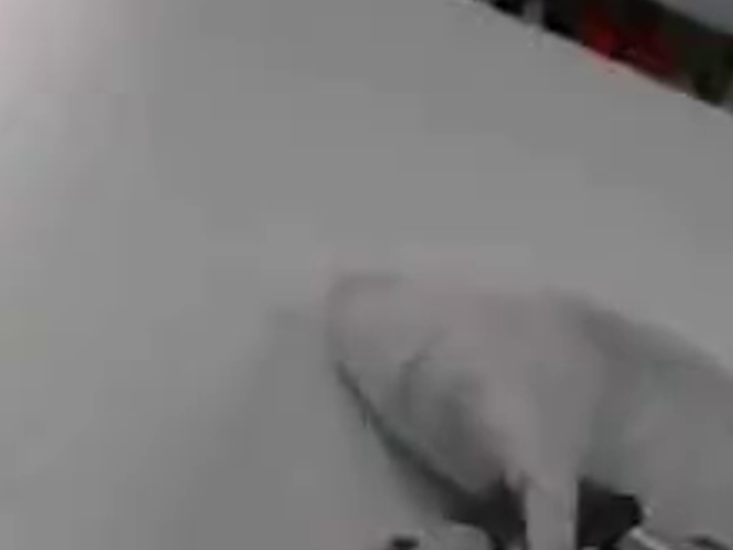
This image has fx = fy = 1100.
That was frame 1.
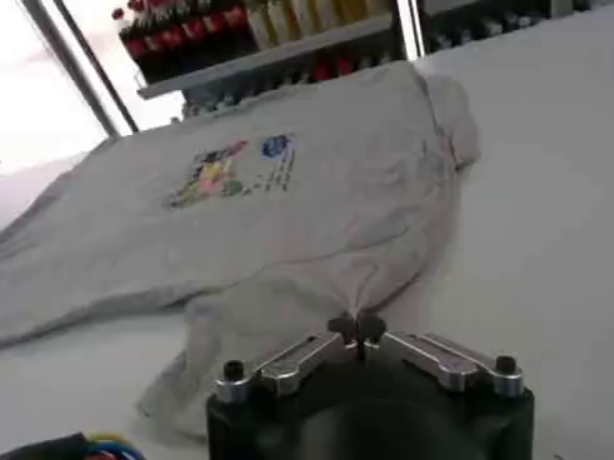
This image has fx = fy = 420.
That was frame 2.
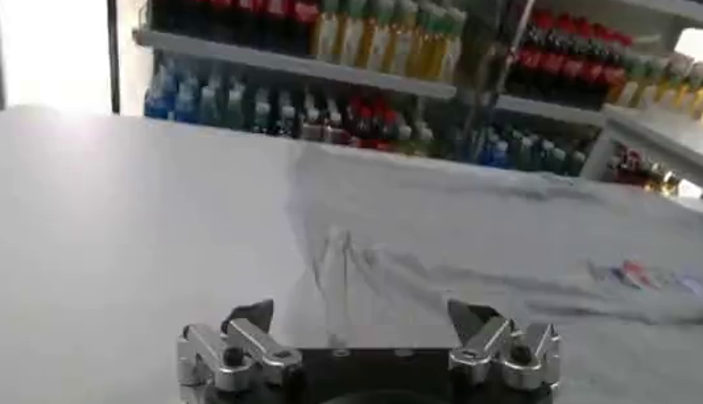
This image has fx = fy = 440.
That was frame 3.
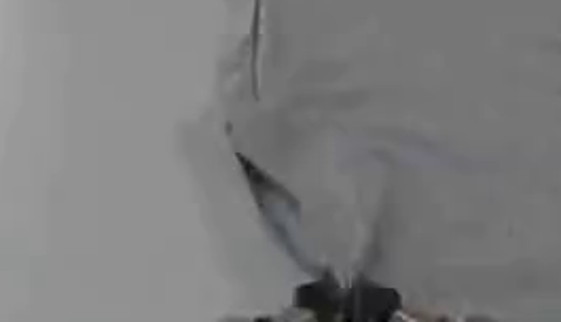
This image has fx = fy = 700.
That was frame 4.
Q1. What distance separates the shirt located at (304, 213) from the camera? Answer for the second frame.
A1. 36.5 cm

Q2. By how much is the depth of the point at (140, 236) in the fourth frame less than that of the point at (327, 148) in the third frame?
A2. 26.4 cm

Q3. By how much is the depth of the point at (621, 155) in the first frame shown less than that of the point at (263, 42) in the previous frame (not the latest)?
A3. 66.1 cm

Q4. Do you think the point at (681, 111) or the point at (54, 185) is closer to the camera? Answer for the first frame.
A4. the point at (54, 185)

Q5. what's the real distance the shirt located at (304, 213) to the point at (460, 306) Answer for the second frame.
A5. 16.9 cm

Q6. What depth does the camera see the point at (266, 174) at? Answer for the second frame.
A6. 44.9 cm

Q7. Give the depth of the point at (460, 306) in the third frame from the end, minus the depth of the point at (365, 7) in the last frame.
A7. -20.6 cm

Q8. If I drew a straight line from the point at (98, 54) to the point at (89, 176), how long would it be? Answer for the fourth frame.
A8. 9.2 cm

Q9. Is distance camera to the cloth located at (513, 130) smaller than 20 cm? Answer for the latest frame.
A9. no

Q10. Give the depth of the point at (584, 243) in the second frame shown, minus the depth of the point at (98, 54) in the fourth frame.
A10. -8.7 cm

